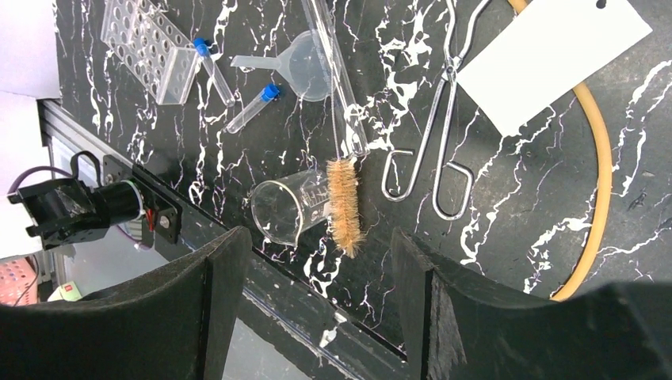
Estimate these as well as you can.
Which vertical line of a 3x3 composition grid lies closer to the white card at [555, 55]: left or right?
right
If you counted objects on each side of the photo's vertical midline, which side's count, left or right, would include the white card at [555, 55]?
right
